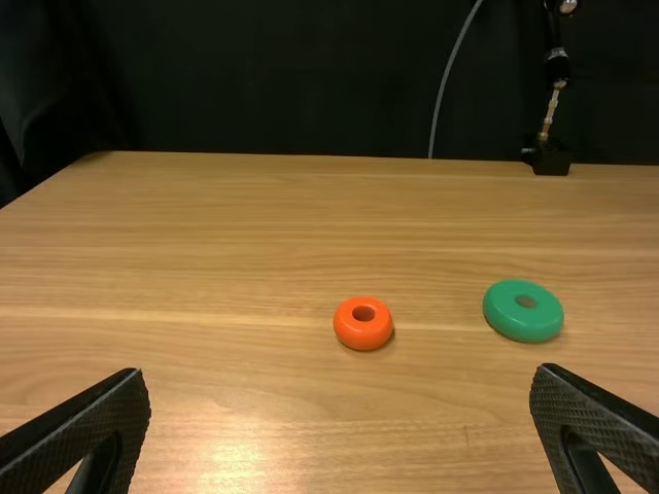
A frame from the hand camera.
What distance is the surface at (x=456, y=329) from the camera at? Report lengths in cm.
30.9 cm.
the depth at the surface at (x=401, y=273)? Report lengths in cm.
The surface at (x=401, y=273) sits about 36.8 cm away.
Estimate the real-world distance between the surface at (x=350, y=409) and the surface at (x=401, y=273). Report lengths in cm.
About 15.0 cm, straight-line.
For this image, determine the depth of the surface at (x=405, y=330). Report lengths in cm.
30.8 cm.
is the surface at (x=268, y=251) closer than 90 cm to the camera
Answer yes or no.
yes
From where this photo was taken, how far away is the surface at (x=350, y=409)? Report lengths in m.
Close to 0.250 m.
